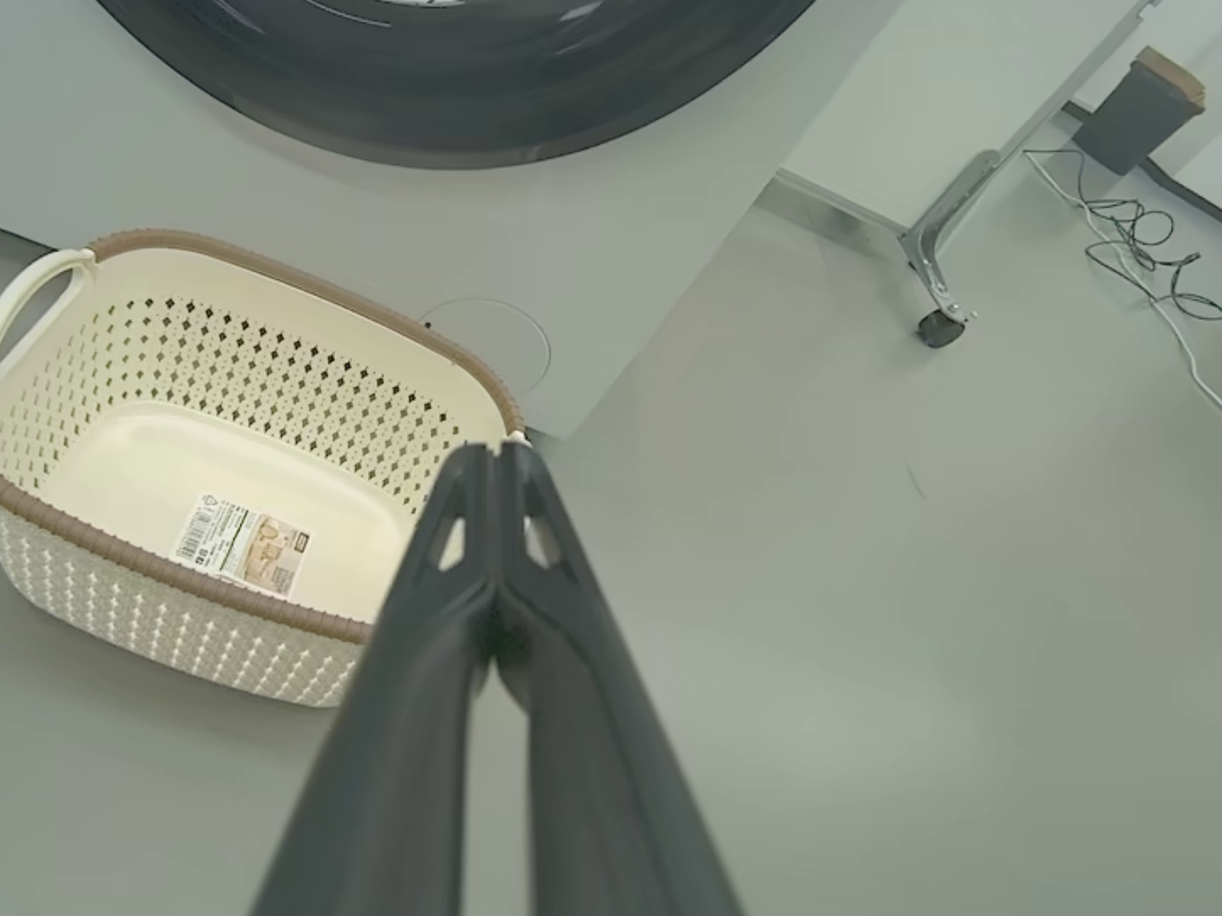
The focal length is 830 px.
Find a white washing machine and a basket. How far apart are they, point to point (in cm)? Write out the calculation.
White washing machine: pixel (404, 21), depth ≈ 45.9 cm
Basket: pixel (210, 430), depth ≈ 58.6 cm
Offset across the image ≈ 28.5 cm
Depth offset = 58.6 − 45.9 = 12.7 cm
Straight-line distance = √(offset across the image² + depth offset²) = √(28.5² + 12.7²) = 31.2 cm
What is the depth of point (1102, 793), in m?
0.719
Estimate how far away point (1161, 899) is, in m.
0.659
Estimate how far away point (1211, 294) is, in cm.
222.3
